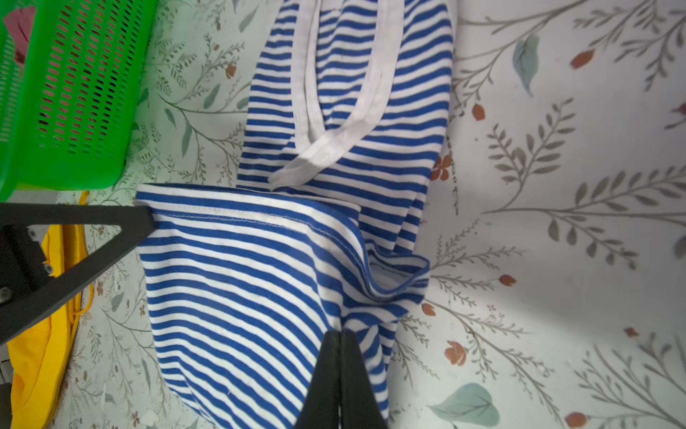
Identify whichever of the point at (x=196, y=332) and the point at (x=144, y=95) lies farther from the camera. Format: JSON Answer: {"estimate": "point at (x=144, y=95)"}
Identify whichever of the point at (x=610, y=118) and the point at (x=215, y=172) lies farther from the camera. Format: JSON Answer: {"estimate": "point at (x=215, y=172)"}
Identify whichever of the point at (x=82, y=153) and the point at (x=555, y=89) lies farther from the camera. Format: JSON Answer: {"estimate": "point at (x=82, y=153)"}
Distance of the point at (x=256, y=29) from the lens? I need it in inches. Format: JSON Answer: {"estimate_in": 9.4}
